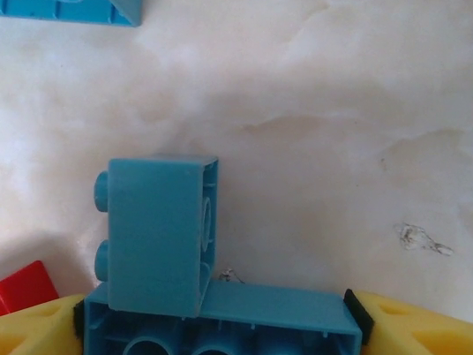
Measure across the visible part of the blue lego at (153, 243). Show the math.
Physical size ≈ 3.2 cm
Opposite edges: (151, 313), (157, 155)
Size in the image = sqrt((157 - 151)^2 + (313 - 155)^2) = 158 px
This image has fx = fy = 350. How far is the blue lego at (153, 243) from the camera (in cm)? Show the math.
Distance = focal length * physical size / size in the image = 350 * 3.2 / 158 = 7.1 cm
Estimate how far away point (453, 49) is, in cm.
8.9
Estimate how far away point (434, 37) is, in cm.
8.9
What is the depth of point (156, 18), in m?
0.10
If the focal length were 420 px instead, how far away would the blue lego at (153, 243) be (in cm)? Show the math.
Distance = focal length * physical size / size in the image = 420 * 3.2 / 158 = 8.5 cm
